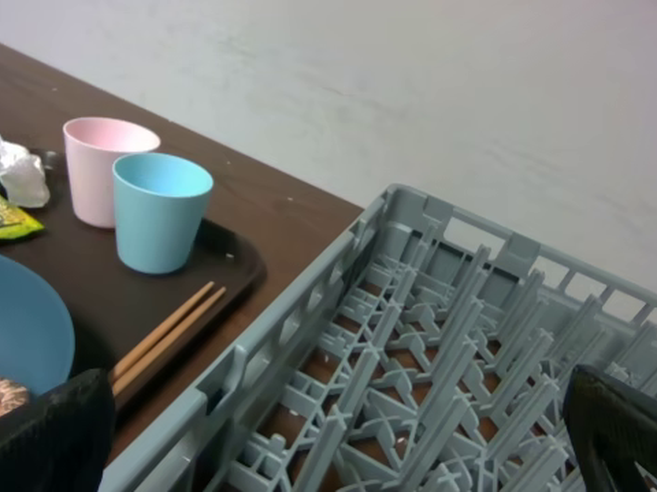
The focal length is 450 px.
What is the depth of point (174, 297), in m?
0.362
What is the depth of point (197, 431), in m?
0.187
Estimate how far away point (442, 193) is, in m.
0.597
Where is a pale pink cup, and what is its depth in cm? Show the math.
Pixel: (104, 134)
Edges: (72, 205), (119, 120)
Size in the image = √((119 - 72)² + (205 - 120)²) = 97 px
Physical size ≈ 8.9 cm
Distance = focal length × physical size / size in the image = 450 × 8.9 / 97 = 41.3 cm
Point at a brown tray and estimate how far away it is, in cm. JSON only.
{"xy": [119, 299], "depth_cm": 34.0}
